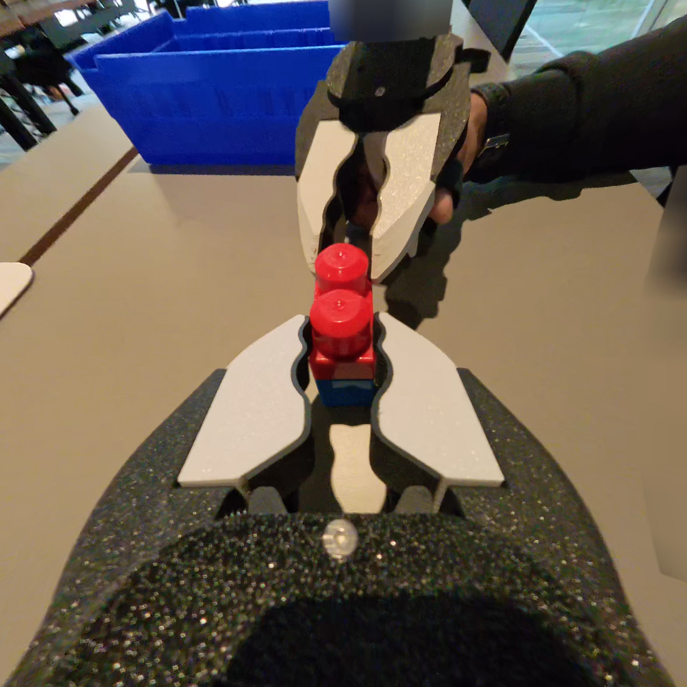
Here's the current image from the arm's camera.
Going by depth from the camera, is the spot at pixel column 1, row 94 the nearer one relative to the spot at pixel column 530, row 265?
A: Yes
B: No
B: No
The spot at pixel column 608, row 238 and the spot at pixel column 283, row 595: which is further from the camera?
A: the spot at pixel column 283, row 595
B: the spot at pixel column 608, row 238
B: the spot at pixel column 608, row 238
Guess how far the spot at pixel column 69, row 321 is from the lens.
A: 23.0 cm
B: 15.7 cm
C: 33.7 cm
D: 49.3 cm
A: 23.0 cm
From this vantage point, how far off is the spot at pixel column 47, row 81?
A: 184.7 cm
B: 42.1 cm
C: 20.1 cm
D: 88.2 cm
A: 184.7 cm
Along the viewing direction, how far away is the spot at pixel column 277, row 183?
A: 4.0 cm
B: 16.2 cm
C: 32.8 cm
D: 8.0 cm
C: 32.8 cm
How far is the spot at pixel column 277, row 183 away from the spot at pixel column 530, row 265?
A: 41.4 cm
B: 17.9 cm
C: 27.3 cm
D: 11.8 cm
C: 27.3 cm
